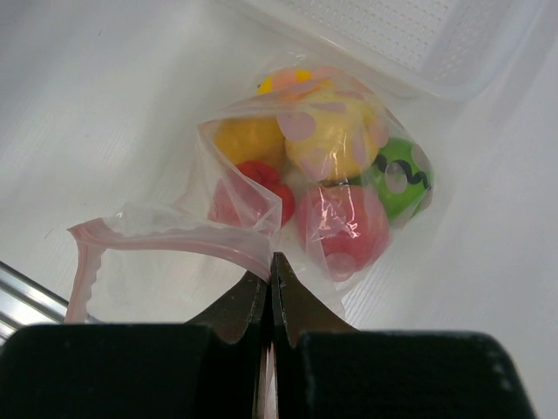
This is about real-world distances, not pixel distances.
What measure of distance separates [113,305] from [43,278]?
3.33 inches

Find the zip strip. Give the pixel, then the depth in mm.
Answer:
[88, 263], 362 mm

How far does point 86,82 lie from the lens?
14.93 inches

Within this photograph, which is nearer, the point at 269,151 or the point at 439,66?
the point at 269,151

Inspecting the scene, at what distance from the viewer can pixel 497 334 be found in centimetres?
36.1

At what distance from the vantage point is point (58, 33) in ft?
1.255

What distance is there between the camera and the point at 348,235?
275 millimetres

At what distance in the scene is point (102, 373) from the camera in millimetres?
31

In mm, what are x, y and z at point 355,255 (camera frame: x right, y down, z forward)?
(63, 35, 280)

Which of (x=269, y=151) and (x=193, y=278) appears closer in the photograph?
(x=269, y=151)

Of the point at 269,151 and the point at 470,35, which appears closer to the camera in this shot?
the point at 269,151

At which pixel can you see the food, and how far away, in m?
(336, 148), 0.265 m

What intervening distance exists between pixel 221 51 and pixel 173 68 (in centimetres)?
5.7

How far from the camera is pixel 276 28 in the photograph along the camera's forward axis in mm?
376

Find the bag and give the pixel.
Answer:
(254, 187)

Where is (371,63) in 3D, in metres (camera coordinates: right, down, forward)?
(0.076, -0.121, 0.276)

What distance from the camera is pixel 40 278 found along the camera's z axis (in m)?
0.368

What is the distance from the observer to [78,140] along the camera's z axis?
0.375 meters

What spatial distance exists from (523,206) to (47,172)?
524 mm

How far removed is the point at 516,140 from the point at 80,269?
495mm
